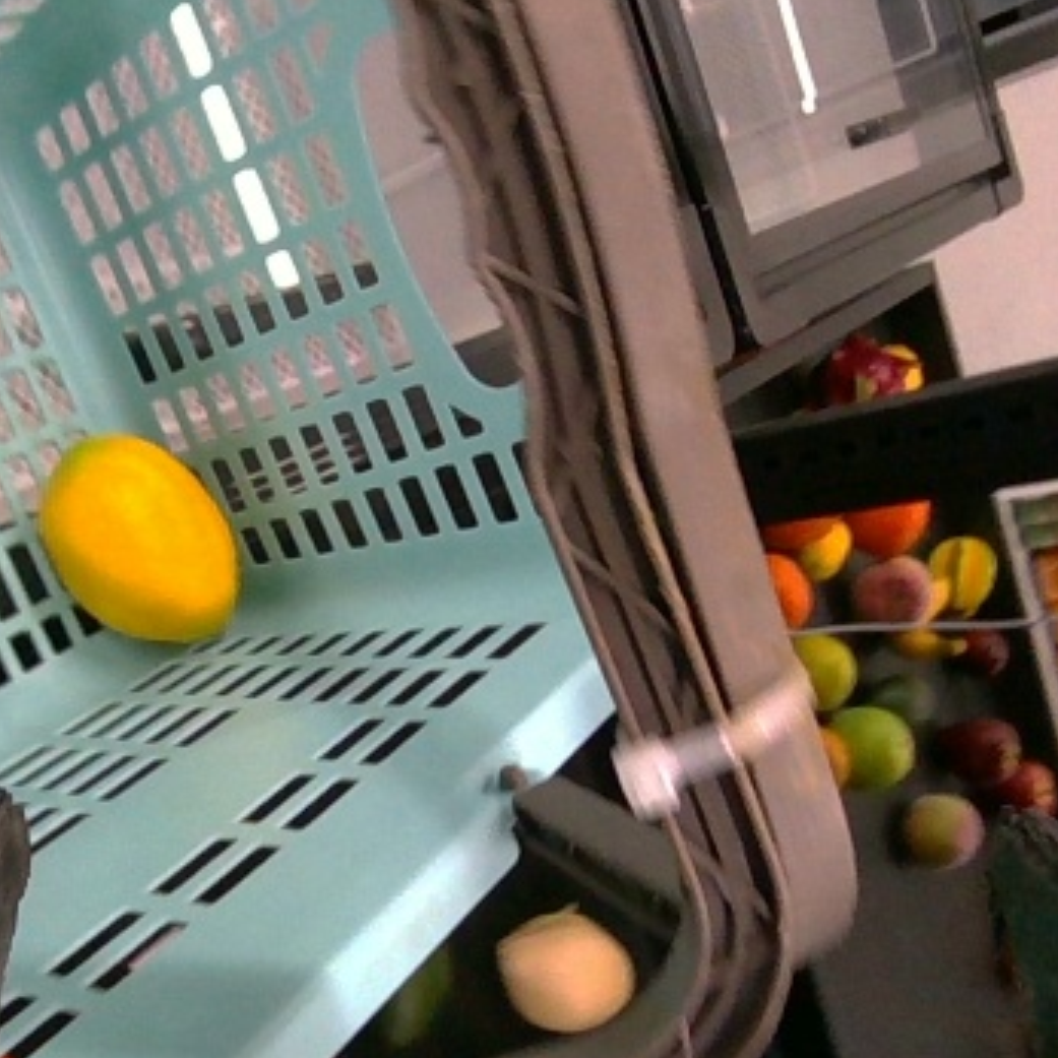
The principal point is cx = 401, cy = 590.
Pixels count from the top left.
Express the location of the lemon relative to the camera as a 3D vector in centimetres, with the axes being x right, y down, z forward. -8.2, -1.7, 39.1
